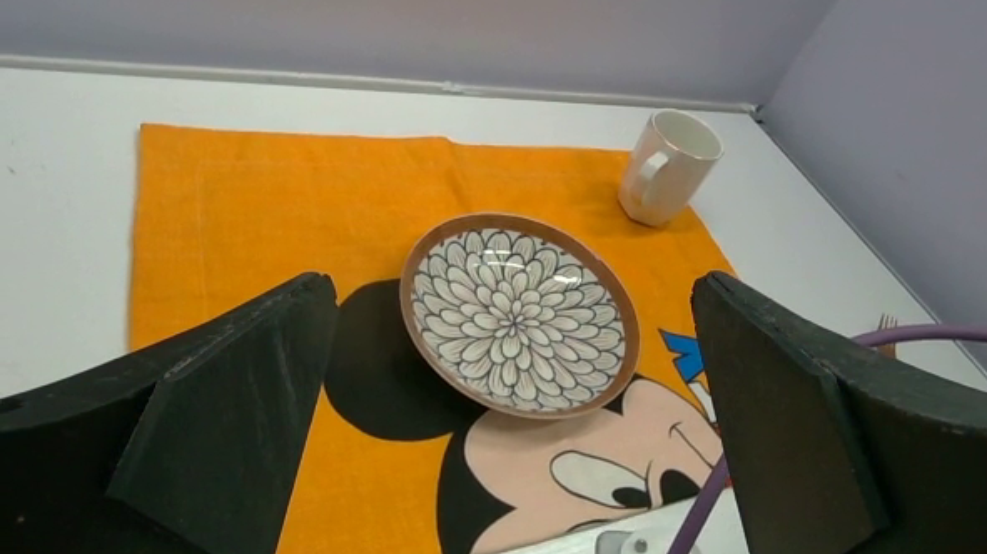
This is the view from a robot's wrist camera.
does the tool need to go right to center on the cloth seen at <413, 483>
no
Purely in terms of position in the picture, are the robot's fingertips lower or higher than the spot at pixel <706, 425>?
higher
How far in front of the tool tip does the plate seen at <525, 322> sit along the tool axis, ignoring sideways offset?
19.2 centimeters
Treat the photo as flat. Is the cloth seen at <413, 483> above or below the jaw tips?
below
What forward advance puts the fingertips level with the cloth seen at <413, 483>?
4.8 centimeters
